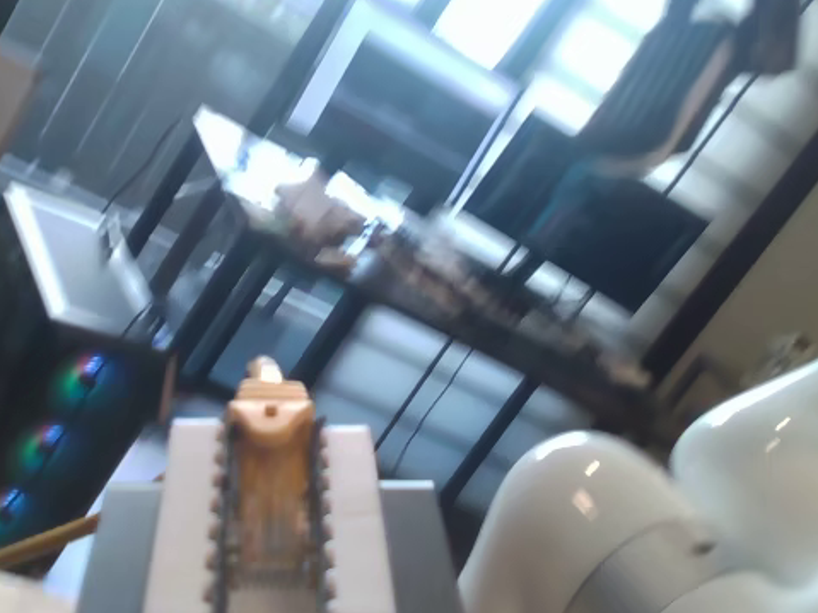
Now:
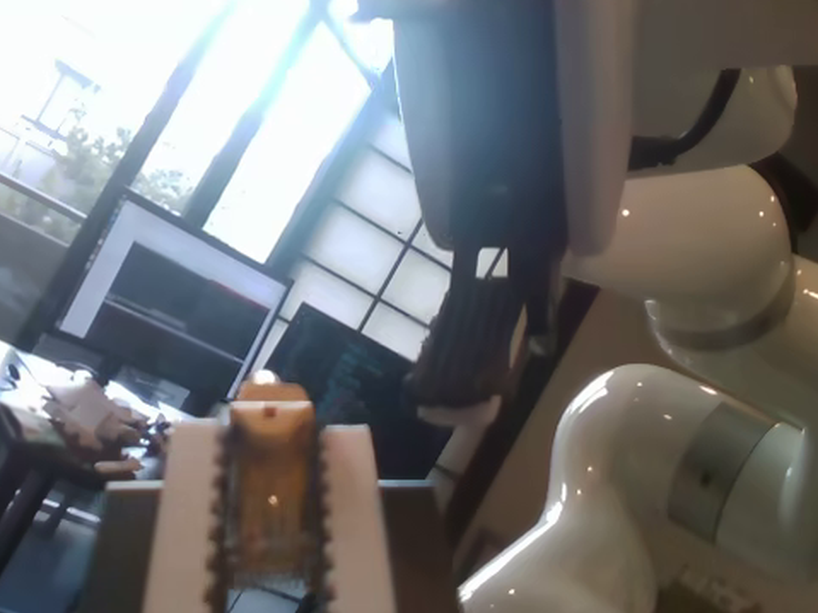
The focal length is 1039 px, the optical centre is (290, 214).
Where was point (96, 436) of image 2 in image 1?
[316, 231]
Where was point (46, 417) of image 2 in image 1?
[270, 210]
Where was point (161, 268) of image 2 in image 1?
[388, 69]
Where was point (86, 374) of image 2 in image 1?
[315, 162]
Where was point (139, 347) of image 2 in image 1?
[363, 146]
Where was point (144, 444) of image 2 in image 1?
[361, 243]
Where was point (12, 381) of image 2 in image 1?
[240, 172]
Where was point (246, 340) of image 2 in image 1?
[473, 142]
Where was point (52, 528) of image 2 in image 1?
[270, 313]
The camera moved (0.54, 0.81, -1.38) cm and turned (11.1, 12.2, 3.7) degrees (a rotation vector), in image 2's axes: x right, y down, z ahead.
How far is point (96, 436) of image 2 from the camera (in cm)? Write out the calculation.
Match in image 1: (316, 231)
Lens distortion: small
Corrected for the turn = (316, 231) rotated by (-11.1, -12.2, -3.7) degrees = (98, 444)
Parallax in y = 444 - 436 = 8 px, too small to triangulate
Estimated depth: about 177.5 cm
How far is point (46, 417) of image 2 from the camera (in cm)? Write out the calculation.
Match in image 1: (270, 210)
Lens distortion: small
Corrected for the turn = (270, 210) rotated by (-11.1, -12.2, -3.7) degrees = (48, 426)
Parallax in y = 426 - 417 = 9 px, too small to triangulate
Estimated depth: about 172.8 cm
